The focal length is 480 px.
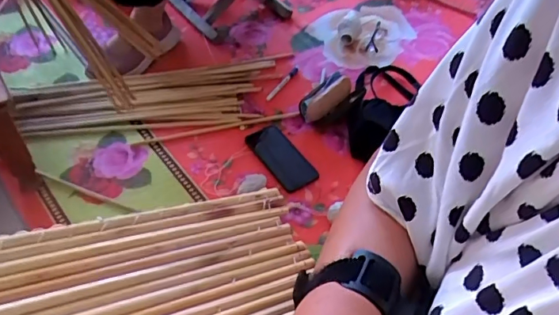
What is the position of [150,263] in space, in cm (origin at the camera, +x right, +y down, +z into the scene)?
(-8.1, 6.6, 30.2)

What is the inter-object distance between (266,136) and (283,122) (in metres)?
0.05

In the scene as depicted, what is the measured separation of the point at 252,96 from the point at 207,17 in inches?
9.26

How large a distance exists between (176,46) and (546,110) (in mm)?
903

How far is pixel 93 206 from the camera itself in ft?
2.75

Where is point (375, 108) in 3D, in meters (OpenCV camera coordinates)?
(0.197, -0.100, 0.987)

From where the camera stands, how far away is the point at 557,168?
0.719ft

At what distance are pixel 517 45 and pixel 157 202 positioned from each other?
0.73 meters

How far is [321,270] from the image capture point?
0.31m

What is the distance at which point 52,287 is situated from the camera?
0.27m

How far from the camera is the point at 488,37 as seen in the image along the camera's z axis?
0.905ft

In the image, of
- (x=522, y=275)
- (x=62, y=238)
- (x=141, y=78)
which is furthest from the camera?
(x=141, y=78)

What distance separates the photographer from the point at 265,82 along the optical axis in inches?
41.09

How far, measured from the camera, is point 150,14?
2.959 feet

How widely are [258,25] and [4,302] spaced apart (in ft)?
3.14

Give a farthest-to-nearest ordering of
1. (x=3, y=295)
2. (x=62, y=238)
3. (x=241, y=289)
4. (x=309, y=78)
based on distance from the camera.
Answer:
(x=309, y=78) → (x=241, y=289) → (x=62, y=238) → (x=3, y=295)

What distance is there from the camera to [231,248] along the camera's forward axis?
335 millimetres

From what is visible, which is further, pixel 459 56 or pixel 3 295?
pixel 459 56

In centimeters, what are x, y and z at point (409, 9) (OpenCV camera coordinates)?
(36.3, -41.4, 134.2)

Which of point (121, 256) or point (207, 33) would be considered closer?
point (121, 256)

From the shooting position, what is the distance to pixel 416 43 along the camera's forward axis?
4.041ft

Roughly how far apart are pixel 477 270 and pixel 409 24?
44.38 inches

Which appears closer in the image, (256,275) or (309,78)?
(256,275)
